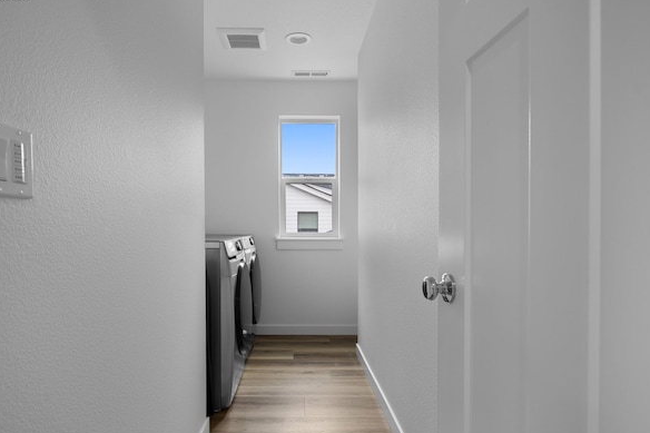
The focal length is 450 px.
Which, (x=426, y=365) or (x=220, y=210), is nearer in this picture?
(x=426, y=365)

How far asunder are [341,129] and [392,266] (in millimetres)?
2332

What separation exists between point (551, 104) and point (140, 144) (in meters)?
1.15

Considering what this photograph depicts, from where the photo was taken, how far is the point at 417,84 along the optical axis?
1845mm

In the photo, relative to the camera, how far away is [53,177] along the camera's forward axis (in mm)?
887

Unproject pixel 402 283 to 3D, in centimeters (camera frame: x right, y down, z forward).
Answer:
(38, 32, 215)

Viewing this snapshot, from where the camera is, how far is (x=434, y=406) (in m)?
1.59

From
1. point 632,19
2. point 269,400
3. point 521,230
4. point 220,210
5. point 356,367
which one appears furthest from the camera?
point 220,210

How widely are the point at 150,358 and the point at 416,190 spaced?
3.88 ft

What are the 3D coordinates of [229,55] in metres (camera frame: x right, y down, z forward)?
(-0.78, -1.33, 3.70)

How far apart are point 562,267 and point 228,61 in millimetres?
3734

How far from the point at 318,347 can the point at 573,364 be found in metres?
3.54

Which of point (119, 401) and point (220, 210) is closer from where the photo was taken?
point (119, 401)

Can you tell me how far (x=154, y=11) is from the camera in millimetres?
1470

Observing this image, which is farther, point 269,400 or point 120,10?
point 269,400

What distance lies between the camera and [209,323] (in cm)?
254

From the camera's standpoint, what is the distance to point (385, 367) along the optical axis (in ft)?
8.37

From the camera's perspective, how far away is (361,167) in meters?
3.61

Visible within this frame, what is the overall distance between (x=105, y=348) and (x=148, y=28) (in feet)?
3.19

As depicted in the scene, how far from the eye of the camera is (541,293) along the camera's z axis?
25.4 inches

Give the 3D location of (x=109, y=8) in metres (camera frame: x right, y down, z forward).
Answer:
(-0.54, -0.52, 1.13)

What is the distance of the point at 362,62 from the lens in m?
3.47

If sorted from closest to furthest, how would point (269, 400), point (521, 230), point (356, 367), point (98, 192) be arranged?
point (521, 230)
point (98, 192)
point (269, 400)
point (356, 367)
